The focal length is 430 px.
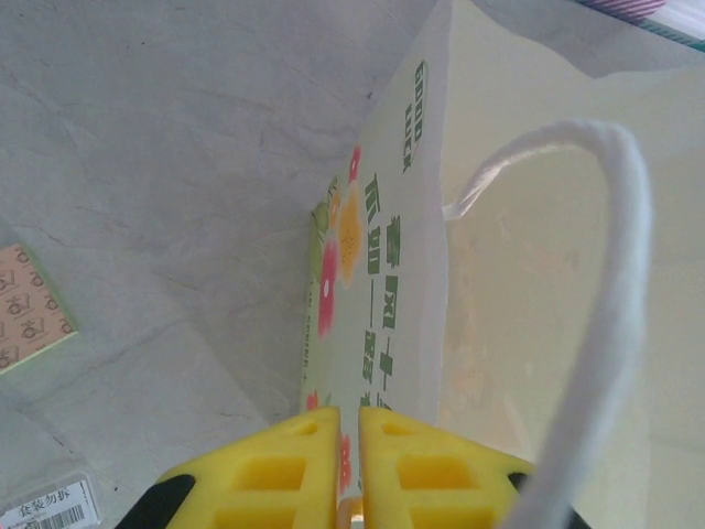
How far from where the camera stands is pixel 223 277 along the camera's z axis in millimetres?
353

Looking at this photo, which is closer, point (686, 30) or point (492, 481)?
point (492, 481)

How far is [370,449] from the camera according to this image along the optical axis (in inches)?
2.80

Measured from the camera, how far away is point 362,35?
1.377ft

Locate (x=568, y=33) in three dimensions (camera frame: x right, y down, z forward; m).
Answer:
(0.255, -0.266, 0.490)

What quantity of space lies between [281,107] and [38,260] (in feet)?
0.758

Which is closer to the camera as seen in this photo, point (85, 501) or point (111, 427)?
point (85, 501)

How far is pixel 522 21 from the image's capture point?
475 mm

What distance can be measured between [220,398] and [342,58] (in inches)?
12.74

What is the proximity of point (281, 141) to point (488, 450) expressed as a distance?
1.155 feet

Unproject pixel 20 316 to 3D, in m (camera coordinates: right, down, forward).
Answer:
(-0.231, 0.036, 0.304)

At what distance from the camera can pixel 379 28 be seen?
42.6 cm

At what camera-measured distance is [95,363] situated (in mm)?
321

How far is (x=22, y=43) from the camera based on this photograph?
1.115ft

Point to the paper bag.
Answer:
[397, 276]

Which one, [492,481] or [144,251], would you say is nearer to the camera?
[492,481]

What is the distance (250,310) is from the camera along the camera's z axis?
35.5 centimetres

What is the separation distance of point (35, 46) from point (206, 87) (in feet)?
0.433
